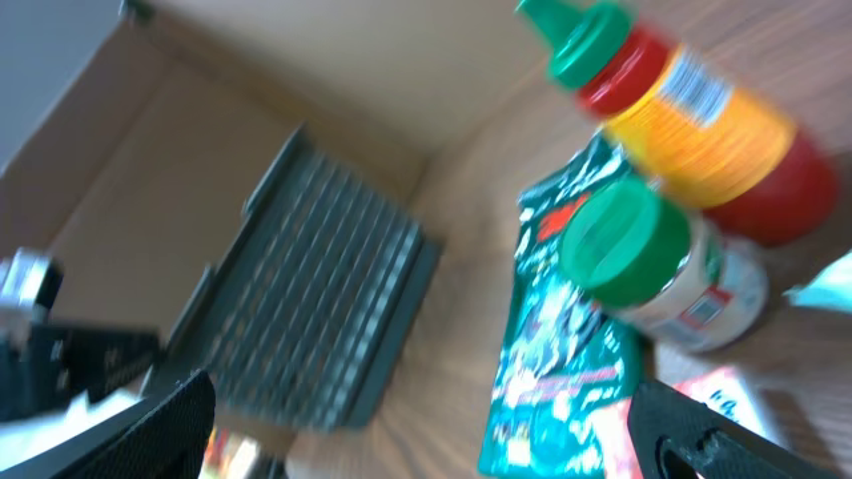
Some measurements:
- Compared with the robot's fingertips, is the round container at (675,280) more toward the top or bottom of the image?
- top
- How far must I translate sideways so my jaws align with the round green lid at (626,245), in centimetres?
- 9.6 centimetres to the right
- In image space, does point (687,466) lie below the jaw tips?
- yes
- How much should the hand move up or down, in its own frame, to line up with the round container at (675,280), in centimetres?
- 2.8 centimetres down
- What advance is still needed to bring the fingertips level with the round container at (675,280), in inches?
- 4.0 inches
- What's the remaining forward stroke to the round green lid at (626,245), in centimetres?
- 11.2 centimetres
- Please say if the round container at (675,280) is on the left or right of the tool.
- right
